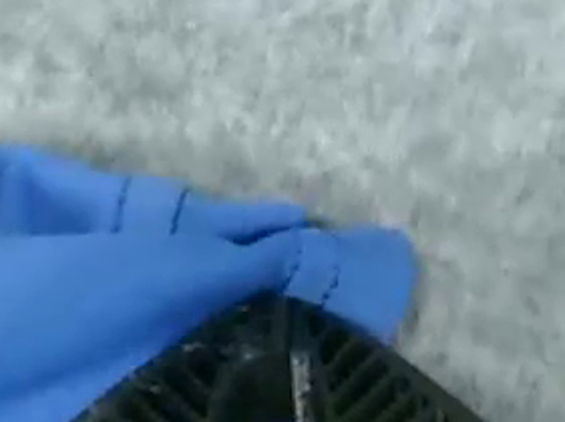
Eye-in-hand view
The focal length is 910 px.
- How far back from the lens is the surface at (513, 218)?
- About 12.5 cm
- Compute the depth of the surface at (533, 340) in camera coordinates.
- About 12.9 cm
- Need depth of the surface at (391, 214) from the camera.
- About 12.4 cm
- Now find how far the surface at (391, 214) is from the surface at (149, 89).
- About 3.6 cm
